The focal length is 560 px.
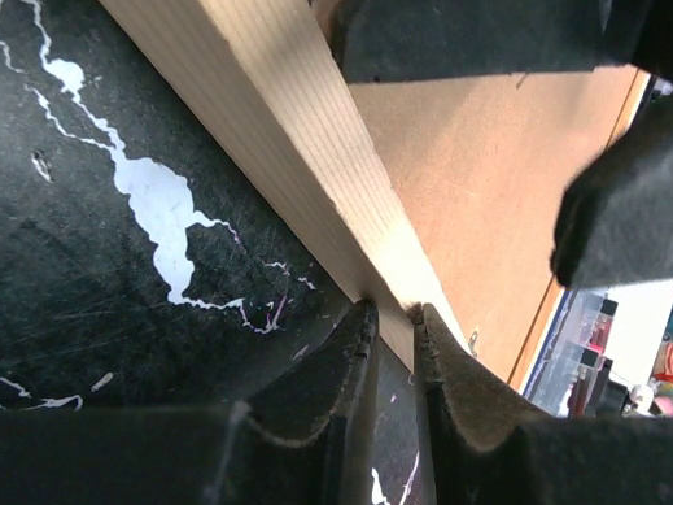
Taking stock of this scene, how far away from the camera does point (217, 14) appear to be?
6.6 centimetres

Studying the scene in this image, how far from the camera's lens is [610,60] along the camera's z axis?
0.121 meters

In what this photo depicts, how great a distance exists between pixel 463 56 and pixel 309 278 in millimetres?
61

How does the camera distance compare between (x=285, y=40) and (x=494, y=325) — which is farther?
(x=494, y=325)

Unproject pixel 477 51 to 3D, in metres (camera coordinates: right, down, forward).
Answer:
(0.027, -0.038, 0.104)

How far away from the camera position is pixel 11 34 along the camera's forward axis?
67 mm

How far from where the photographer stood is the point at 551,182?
11.35 inches

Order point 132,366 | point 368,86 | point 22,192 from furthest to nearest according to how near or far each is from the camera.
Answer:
point 368,86 → point 132,366 → point 22,192

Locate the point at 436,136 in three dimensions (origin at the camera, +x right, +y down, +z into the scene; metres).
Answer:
(0.028, -0.033, 0.156)

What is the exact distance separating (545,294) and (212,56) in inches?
12.68

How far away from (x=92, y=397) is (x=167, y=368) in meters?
0.015

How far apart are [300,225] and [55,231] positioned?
4.7cm

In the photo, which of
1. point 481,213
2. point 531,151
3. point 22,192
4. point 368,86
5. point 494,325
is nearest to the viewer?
point 22,192

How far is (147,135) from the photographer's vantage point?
0.282 feet

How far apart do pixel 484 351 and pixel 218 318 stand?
0.188 meters

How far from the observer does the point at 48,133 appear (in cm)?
7.4

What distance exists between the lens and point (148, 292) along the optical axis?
96 millimetres

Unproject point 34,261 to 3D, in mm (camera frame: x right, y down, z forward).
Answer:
(-39, 1, 78)

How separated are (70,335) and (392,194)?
0.204 ft

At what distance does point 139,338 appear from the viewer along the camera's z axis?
0.097m

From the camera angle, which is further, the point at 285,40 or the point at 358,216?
the point at 358,216

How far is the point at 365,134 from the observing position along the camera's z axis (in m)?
0.100

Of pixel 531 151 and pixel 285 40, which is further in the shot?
pixel 531 151
